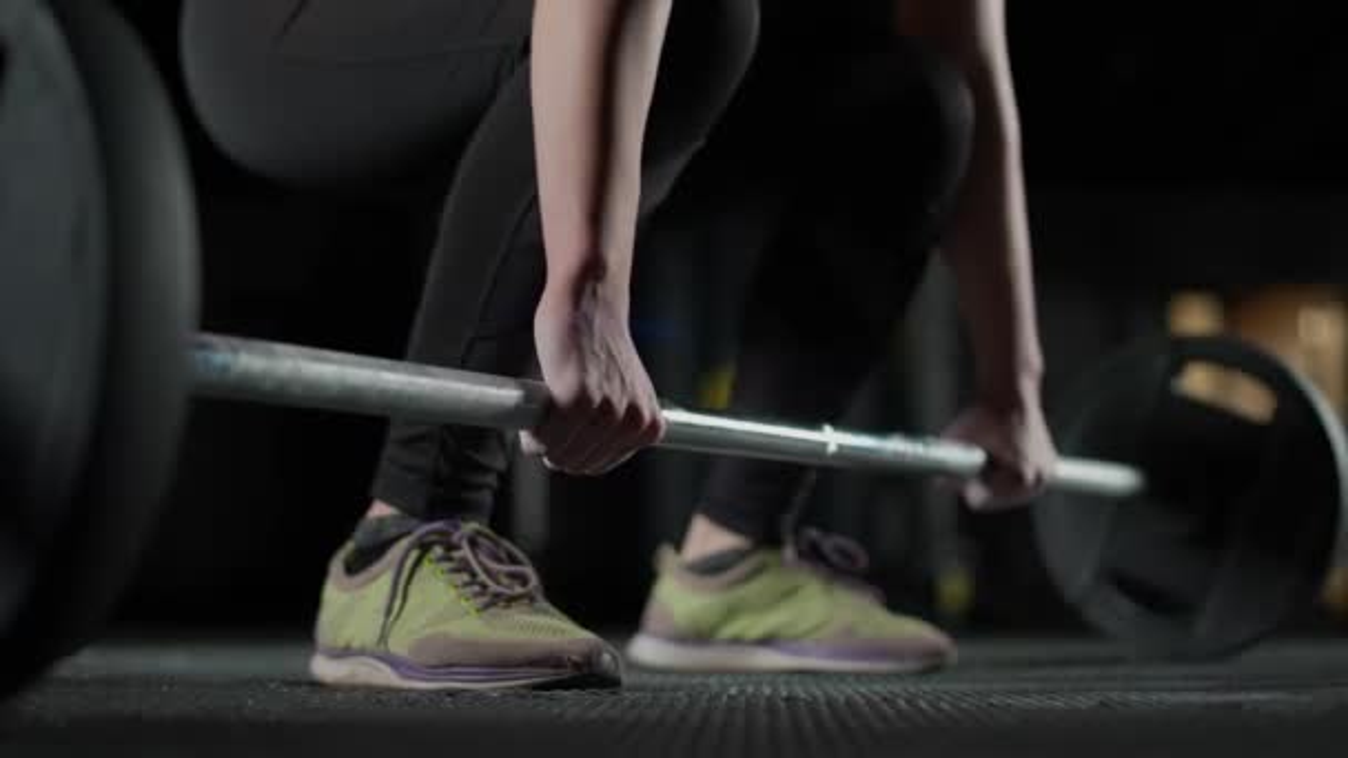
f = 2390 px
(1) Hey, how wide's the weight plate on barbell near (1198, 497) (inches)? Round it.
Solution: about 17 in
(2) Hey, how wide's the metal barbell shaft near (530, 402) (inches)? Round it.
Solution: about 1 in
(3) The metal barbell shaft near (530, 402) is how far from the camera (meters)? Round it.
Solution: about 2.12 m
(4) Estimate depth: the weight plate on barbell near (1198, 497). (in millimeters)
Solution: about 3146 mm
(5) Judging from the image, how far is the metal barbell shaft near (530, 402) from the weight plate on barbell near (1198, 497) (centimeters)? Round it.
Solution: about 132 cm
